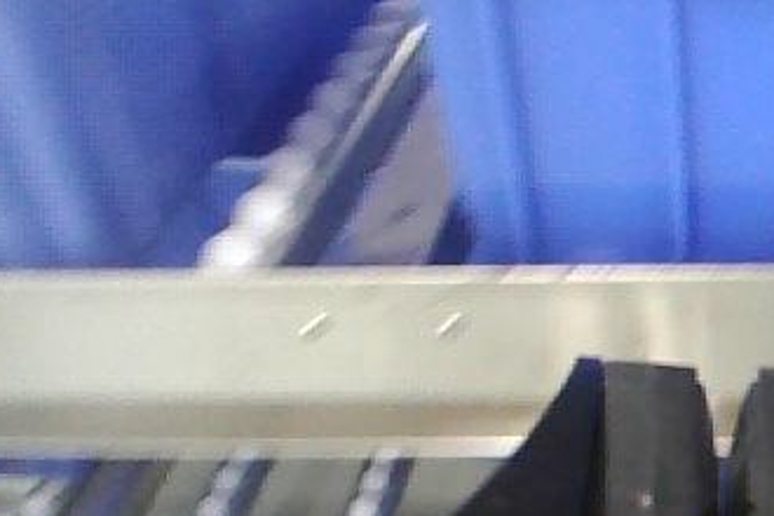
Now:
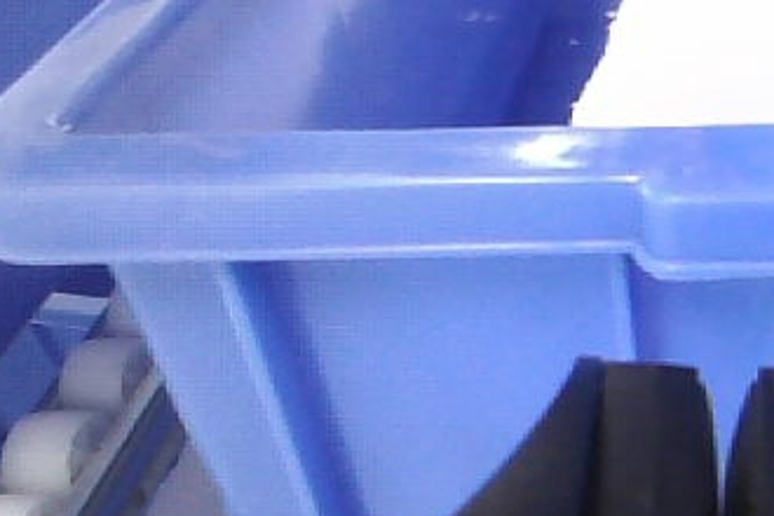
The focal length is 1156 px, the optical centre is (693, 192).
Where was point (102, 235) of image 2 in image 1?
out of view
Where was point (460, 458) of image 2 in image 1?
[575, 78]
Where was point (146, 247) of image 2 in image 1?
out of view
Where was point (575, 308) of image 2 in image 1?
out of view
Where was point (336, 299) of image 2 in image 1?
out of view
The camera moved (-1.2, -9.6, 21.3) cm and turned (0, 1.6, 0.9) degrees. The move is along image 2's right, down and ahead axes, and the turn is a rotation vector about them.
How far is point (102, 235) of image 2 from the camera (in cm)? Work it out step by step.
Same point in image 1: out of view, so can't triangulate
Estimated depth ≈ 18.0 cm
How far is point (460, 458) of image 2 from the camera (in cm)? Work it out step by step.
Same point in image 1: (575, 78)
Lens distortion: small
With the camera's turn undone = (575, 78) rotated by (0, -1.6, -0.9) degrees = (540, 80)
Shift in y = 80 − 458 = -378 px
Pixels from centre = 80 − 192 = -112 px
Depth = (focal length × move down − pixels from centre × move ahead) ÷ shift = (1156 × (-9.6) − (-112) × 21.3) ÷ (-378) = (-11097.6 − (-2385.6)) ÷ (-378) = -8712 ÷ (-378) = 23.0 cm
